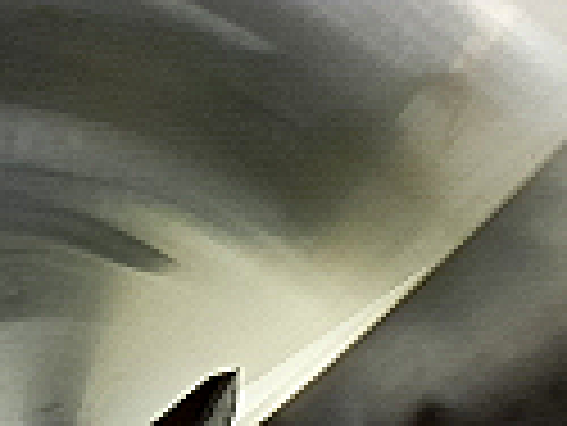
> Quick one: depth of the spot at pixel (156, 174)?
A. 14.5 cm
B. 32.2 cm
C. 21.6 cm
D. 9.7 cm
A. 14.5 cm
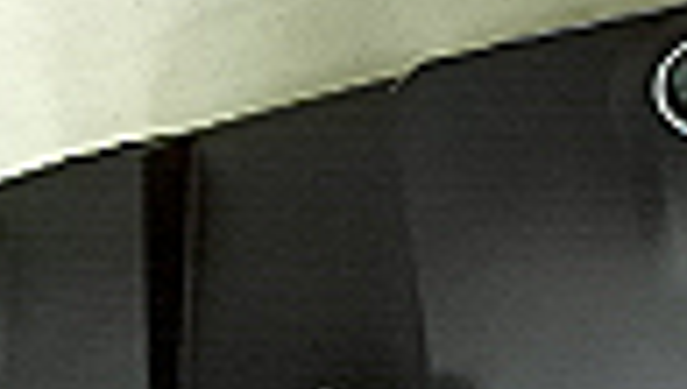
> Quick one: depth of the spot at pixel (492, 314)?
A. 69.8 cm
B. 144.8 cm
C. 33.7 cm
C. 33.7 cm
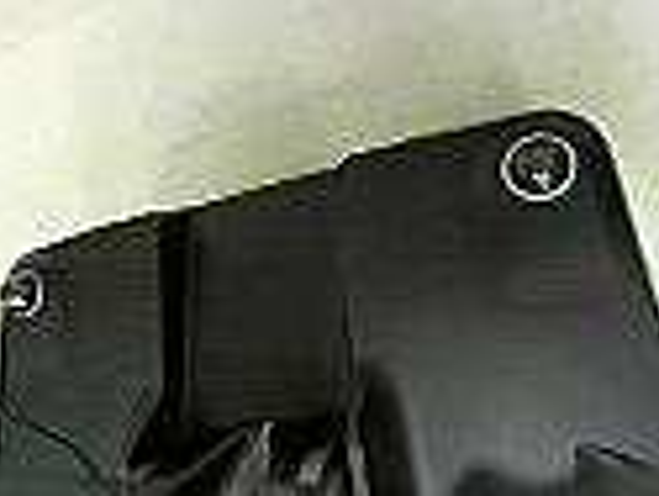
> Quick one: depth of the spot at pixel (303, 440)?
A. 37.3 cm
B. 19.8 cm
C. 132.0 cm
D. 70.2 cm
A. 37.3 cm
